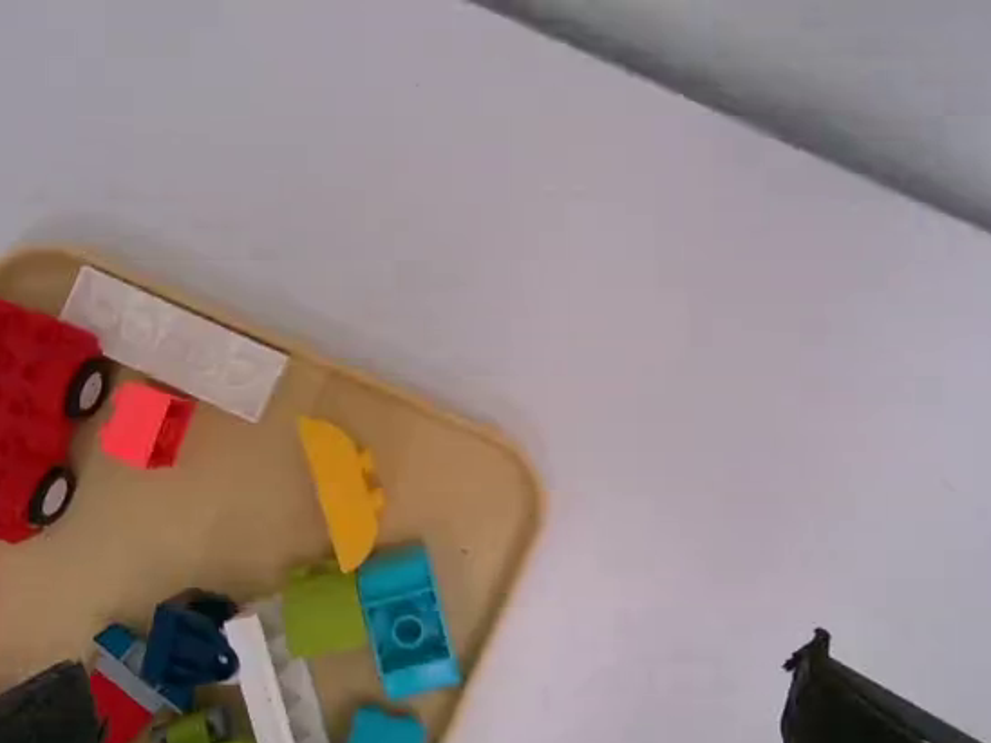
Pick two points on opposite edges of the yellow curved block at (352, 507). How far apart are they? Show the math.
Real span ≈ 5.6 cm
Edge pixels: (328, 422), (367, 555)
Apparent span = sqrt((367 - 328)^2 + (555 - 422)^2) = 139 px
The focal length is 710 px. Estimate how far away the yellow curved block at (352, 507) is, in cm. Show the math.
Distance from the camera = focal length * real span / apparent span = 710 * 5.6 / 139 = 28.6 cm
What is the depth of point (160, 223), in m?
0.318
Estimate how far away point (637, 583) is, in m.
0.321
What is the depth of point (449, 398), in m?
0.319
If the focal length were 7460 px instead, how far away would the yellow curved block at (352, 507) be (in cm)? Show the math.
Distance from the camera = focal length * real span / apparent span = 7460 * 5.6 / 139 = 300.5 cm
